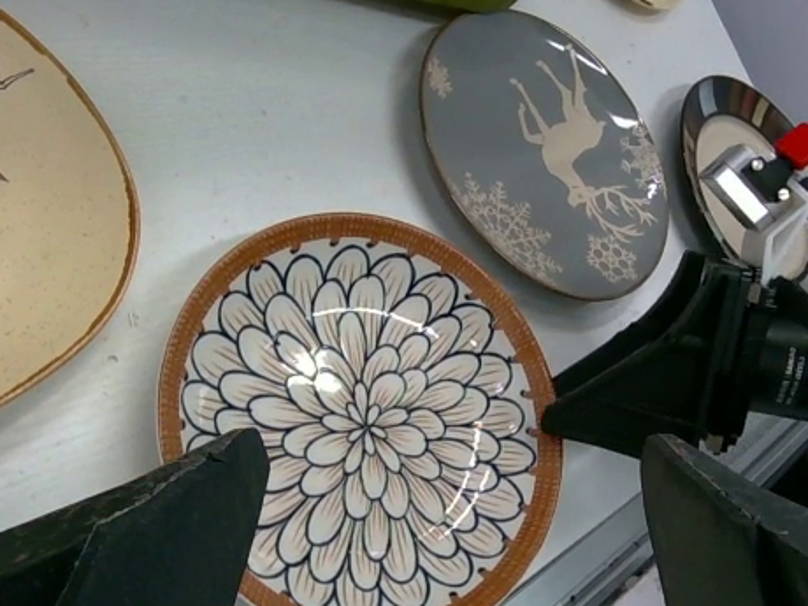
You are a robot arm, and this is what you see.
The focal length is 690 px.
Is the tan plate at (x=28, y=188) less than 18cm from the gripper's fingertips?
No
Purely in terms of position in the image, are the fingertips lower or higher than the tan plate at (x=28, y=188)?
Lower
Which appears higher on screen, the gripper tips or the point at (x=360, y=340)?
The point at (x=360, y=340)
